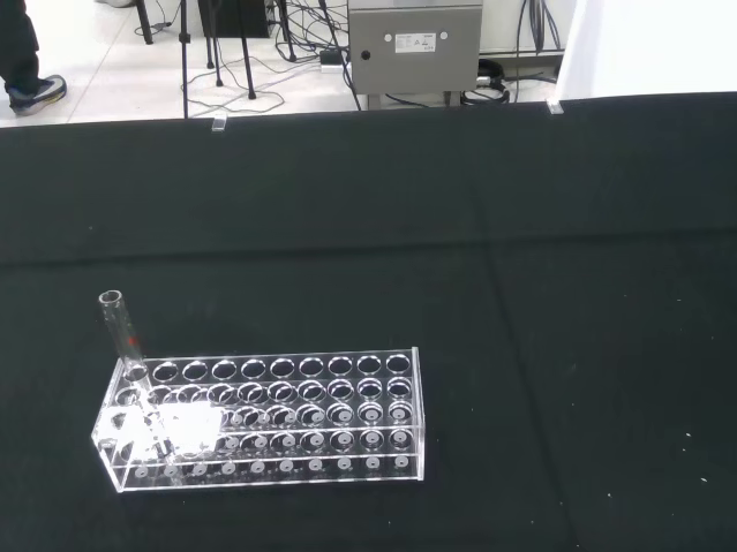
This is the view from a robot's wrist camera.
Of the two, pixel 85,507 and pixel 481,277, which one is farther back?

pixel 481,277

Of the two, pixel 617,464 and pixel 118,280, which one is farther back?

pixel 118,280

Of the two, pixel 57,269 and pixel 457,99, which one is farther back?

pixel 457,99

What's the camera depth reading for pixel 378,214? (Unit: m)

0.86

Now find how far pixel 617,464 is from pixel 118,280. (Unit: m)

0.54

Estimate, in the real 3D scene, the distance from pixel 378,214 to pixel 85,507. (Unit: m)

0.46

